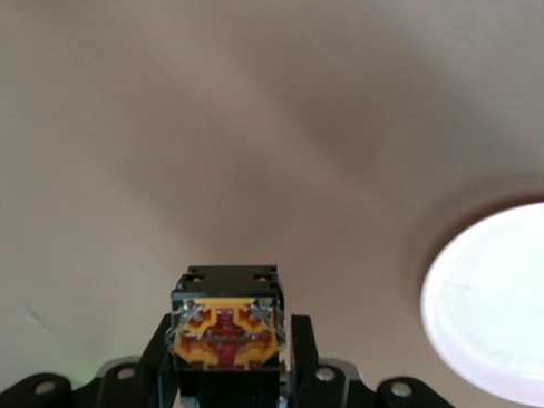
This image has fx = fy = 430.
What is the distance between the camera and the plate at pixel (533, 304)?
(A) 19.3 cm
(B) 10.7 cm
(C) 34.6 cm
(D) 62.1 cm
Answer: (C)
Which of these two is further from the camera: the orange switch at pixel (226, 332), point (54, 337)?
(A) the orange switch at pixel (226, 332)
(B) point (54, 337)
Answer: (B)
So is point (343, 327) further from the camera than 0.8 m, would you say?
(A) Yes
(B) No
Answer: (B)
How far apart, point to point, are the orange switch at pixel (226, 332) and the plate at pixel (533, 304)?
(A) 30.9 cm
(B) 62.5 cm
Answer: (A)
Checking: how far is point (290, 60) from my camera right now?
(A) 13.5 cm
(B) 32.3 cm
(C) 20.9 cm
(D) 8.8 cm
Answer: (B)
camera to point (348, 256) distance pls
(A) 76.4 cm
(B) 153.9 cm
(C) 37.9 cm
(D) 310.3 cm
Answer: (C)
